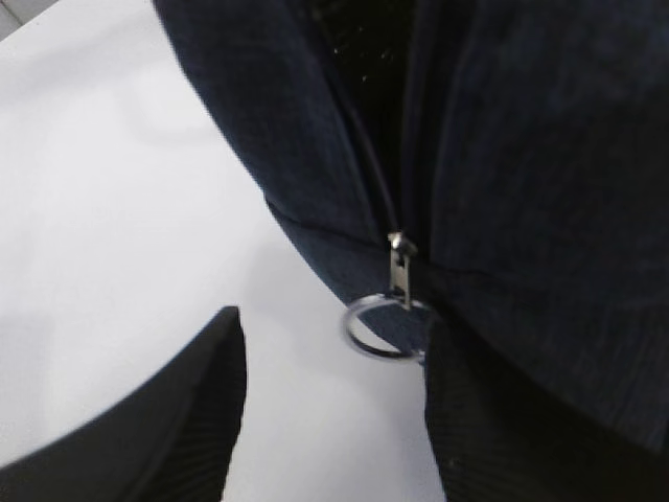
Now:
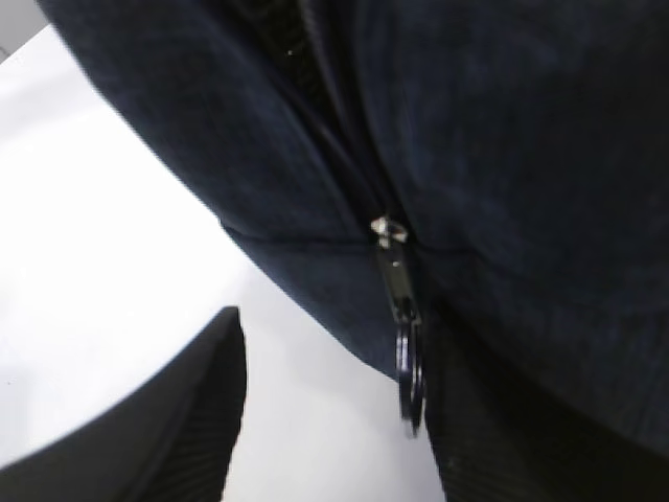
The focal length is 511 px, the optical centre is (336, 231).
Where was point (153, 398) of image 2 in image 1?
on the gripper
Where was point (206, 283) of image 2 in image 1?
[223, 253]
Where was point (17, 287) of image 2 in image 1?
[36, 244]
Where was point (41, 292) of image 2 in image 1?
[60, 251]
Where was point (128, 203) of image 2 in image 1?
[148, 173]
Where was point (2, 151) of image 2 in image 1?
[21, 114]
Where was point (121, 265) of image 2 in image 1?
[141, 230]
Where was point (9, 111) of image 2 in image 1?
[29, 76]
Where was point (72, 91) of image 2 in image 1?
[94, 62]
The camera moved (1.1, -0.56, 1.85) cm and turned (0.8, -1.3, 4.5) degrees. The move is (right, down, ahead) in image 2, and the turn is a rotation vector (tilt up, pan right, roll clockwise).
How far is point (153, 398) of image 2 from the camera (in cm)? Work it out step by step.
In image 1: it moves with the camera, so can't triangulate
Depth by eye ≈ 7.9 cm
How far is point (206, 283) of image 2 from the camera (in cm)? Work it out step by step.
In image 1: (223, 253)
Lens distortion: small
Corrected for the turn = (223, 253) rotated by (-0.8, 1.3, -4.5) degrees = (237, 268)
Shift in x = 237 − 206 = 31 px
Pixels from centre = 237 − 336 = -99 px
Depth = (focal length × move right − pixels from centre × move ahead) ÷ shift = (511 × 1.1 − (-99) × 1.85) ÷ 31 = (562.1 − (-183.15)) ÷ 31 = 745.25 ÷ 31 = 24.0 cm
